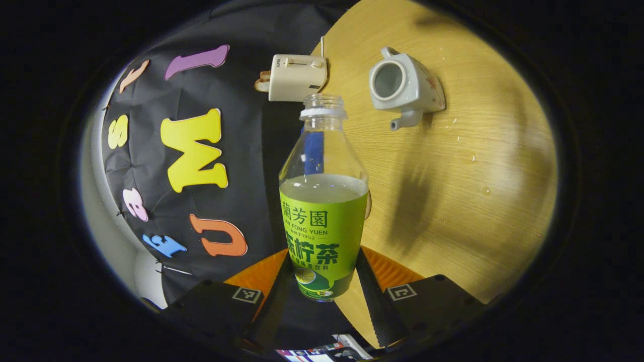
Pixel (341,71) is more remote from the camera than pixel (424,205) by 0.123 m.
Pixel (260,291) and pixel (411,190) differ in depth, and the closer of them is pixel (260,291).
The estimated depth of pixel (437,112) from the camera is 0.129 m.
